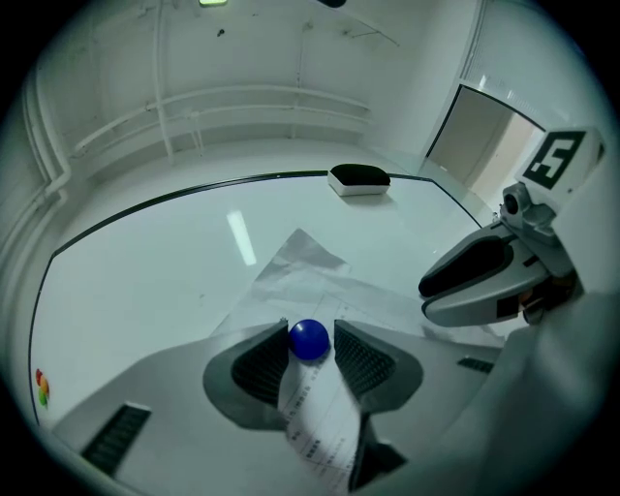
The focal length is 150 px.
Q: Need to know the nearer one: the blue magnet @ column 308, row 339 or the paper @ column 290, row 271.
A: It looks like the blue magnet is nearer.
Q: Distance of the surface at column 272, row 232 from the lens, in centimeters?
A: Maybe 15.9 centimeters.
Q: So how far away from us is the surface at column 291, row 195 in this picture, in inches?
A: I'd estimate 8.3 inches.
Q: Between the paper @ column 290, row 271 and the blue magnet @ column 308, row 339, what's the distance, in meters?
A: Just about 0.061 meters.
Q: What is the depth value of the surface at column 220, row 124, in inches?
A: I'd estimate 42.7 inches.
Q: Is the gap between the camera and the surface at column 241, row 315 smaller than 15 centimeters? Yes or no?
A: Yes
